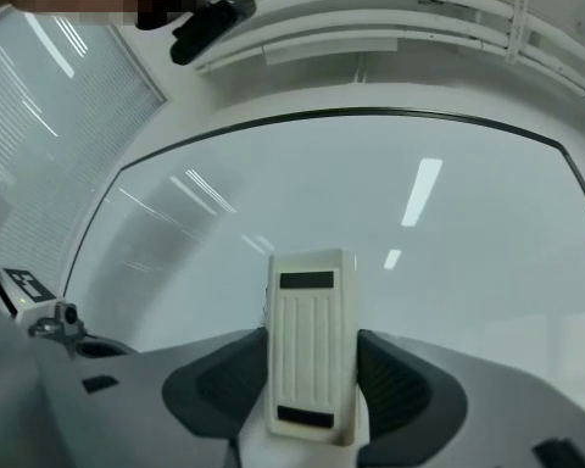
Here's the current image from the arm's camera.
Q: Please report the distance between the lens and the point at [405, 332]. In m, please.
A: 0.111 metres
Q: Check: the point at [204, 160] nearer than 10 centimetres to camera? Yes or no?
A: no
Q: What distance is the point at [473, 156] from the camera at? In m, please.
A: 0.154 metres
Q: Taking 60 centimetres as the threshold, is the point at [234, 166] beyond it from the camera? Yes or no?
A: no
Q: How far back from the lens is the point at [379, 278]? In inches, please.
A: 5.3 inches
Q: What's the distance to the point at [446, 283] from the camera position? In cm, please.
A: 11.5 centimetres
